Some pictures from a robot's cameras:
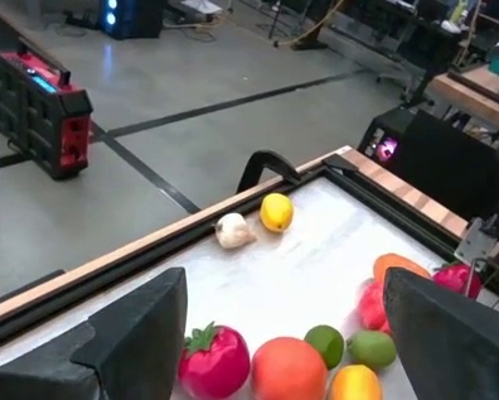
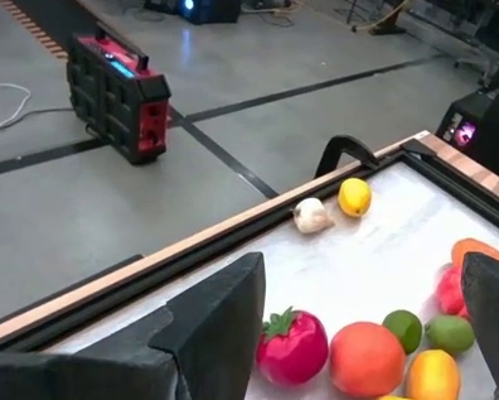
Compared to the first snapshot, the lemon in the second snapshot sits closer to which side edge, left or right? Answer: right
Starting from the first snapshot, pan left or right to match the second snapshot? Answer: left
